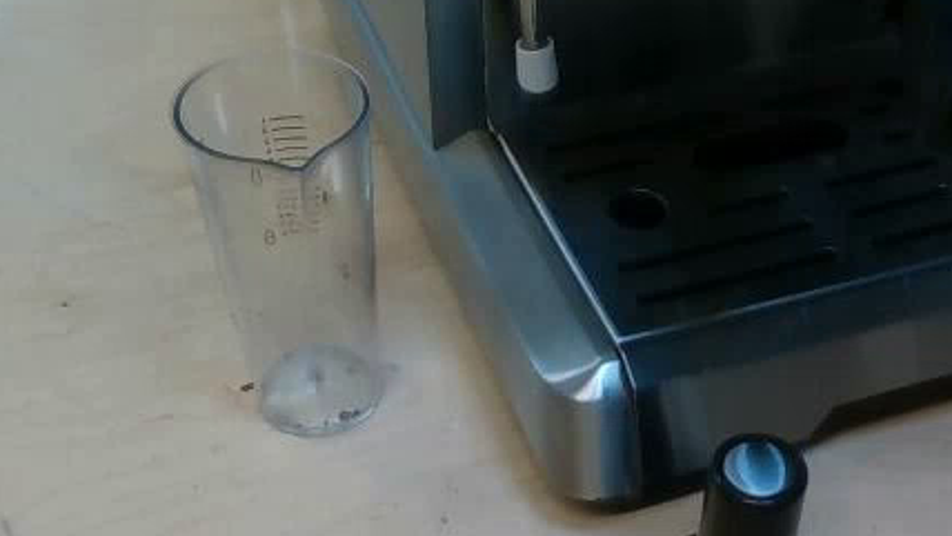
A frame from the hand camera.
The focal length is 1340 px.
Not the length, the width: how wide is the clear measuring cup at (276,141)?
4.7 cm
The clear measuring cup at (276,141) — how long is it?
12.0 cm
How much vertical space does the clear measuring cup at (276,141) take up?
11.2 cm
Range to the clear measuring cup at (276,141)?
39.1 cm
